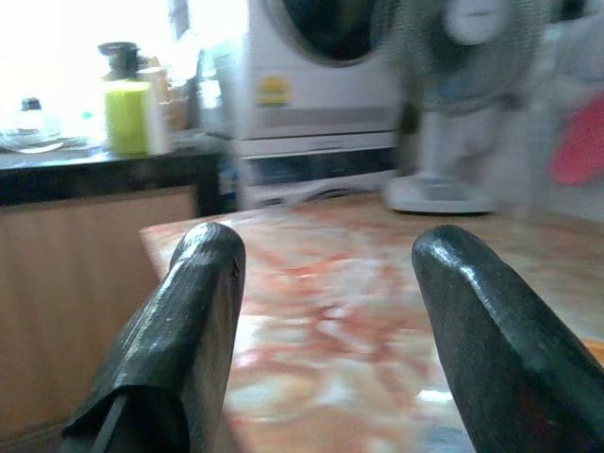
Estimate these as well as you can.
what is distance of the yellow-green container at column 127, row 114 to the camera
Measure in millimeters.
Roughly 1153 mm from the viewpoint.
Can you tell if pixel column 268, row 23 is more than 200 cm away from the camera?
no
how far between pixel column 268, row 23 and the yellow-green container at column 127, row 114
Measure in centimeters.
Just about 50.9 cm.
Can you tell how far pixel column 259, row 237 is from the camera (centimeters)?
It's about 76.0 cm away.
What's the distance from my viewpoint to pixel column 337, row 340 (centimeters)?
Around 42.5 cm.
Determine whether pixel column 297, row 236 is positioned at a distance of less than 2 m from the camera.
yes
